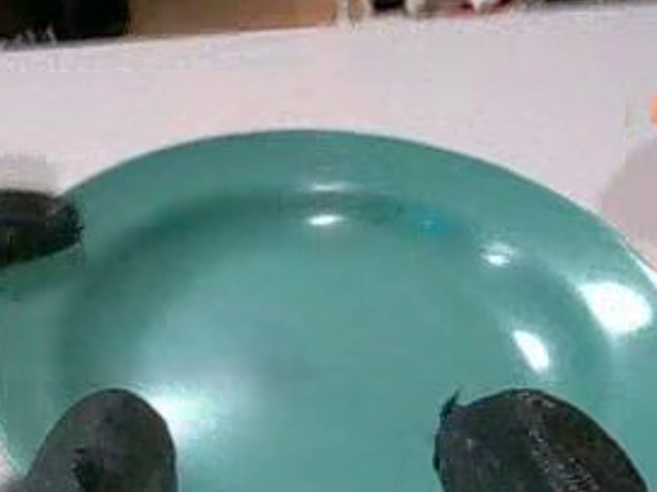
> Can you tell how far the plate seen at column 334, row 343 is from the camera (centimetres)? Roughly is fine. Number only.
34
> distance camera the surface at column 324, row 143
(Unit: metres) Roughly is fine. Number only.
0.39
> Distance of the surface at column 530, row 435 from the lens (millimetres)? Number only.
84
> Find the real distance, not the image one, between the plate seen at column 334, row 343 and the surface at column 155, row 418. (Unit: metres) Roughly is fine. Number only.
0.25
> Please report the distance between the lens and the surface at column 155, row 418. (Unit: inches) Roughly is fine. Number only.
4
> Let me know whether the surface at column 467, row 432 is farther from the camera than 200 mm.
No.
